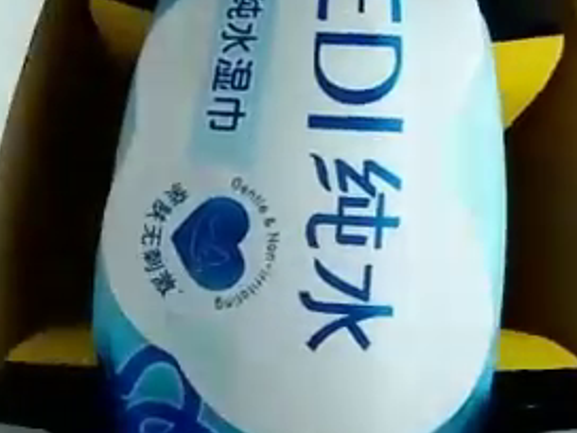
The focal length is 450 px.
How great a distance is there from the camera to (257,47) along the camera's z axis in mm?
82

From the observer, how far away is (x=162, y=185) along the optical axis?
8.1cm

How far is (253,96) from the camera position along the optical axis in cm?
8.0

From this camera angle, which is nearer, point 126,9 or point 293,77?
point 293,77

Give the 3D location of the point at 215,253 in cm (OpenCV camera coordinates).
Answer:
(-1.2, 0.7, 7.6)

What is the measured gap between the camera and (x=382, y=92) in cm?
7.7

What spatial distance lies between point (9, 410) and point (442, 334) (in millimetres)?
78

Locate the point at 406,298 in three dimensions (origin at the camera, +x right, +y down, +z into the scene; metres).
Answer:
(0.019, 0.014, 0.072)

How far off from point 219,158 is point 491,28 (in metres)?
0.07

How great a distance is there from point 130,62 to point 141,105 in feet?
0.14

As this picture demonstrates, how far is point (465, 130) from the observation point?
77 millimetres

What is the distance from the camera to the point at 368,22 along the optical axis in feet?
0.26

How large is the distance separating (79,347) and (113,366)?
0.49 inches

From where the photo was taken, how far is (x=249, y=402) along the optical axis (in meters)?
0.07

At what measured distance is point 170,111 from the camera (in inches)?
3.29

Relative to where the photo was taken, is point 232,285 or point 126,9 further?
point 126,9

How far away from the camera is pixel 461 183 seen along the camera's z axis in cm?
7.6

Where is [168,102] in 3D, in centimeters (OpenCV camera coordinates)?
(-2.4, -2.2, 8.4)

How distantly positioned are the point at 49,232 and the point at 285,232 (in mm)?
68

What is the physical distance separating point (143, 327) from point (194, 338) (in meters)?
0.01
